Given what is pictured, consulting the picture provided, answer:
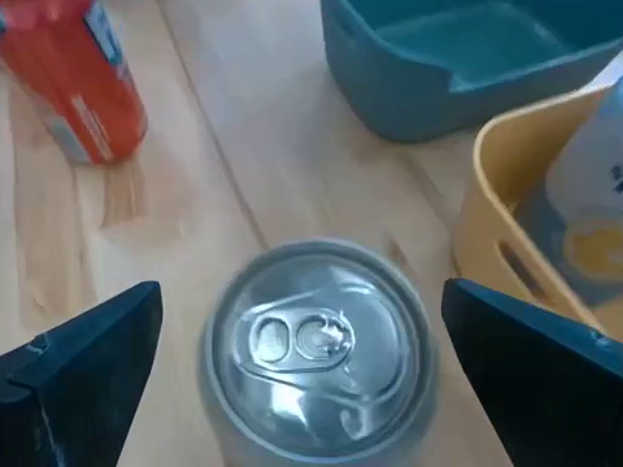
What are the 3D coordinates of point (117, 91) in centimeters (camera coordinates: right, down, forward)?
(-11.8, -8.6, 24.5)

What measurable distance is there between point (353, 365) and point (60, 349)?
6.52 inches

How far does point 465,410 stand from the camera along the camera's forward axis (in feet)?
0.688

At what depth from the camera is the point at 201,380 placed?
211 millimetres

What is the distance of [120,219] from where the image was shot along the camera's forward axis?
10.19 inches

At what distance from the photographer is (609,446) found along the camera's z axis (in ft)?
0.219

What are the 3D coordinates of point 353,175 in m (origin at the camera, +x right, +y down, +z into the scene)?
(0.027, -0.038, 0.283)

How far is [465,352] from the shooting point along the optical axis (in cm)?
10.2

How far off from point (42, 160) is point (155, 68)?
0.118 m

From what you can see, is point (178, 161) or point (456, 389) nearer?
point (456, 389)

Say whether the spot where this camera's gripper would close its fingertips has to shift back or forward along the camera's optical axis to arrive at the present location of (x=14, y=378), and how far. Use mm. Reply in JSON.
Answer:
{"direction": "back", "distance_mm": 53}

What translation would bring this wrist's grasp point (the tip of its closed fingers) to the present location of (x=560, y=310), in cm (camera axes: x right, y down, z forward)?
(9.3, 1.1, 5.8)

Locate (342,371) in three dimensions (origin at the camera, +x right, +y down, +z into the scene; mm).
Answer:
(14, 68, 210)

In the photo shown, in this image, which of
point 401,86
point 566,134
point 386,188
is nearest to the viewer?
point 566,134

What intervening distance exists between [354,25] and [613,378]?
23.2cm

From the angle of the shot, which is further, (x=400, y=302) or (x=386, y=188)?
(x=386, y=188)

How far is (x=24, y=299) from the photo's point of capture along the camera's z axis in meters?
0.229

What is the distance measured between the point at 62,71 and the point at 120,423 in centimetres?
20.6

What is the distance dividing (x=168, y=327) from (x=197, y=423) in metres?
0.053

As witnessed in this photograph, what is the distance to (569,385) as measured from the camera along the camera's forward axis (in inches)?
2.87

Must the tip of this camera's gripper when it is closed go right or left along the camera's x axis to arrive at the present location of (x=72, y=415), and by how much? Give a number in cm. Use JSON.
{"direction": "left", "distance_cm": 3.8}

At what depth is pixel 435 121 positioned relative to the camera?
27.4 cm

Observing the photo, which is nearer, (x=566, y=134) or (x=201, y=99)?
(x=566, y=134)

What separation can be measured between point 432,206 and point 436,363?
98 millimetres

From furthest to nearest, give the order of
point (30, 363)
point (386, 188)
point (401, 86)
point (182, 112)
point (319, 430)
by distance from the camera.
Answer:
1. point (182, 112)
2. point (386, 188)
3. point (401, 86)
4. point (319, 430)
5. point (30, 363)

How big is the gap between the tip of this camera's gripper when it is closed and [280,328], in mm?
115

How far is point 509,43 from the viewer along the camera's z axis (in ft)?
1.154
